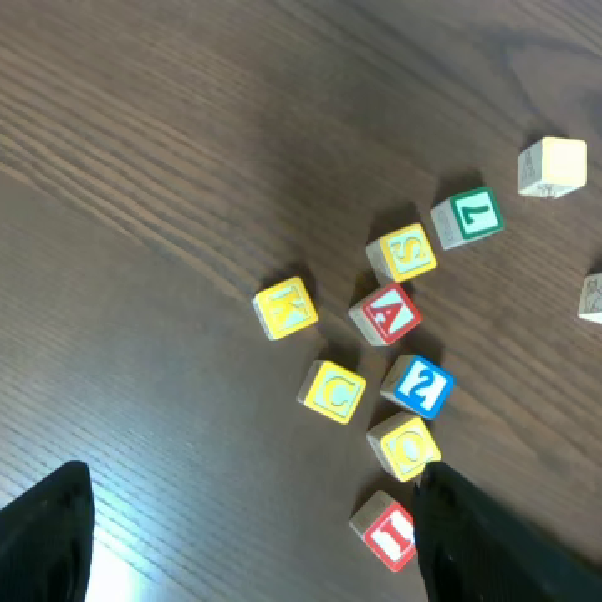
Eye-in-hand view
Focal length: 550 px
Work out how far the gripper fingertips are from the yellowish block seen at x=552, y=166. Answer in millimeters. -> 346 mm.
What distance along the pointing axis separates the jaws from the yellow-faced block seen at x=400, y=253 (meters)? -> 0.246 m.
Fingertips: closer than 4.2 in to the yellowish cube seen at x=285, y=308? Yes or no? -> No.
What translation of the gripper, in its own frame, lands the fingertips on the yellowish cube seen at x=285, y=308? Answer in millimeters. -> Right 22 mm, down 76 mm, forward 223 mm.
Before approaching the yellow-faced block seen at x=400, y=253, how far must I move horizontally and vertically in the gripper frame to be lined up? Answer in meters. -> Right 0.094 m, down 0.049 m.
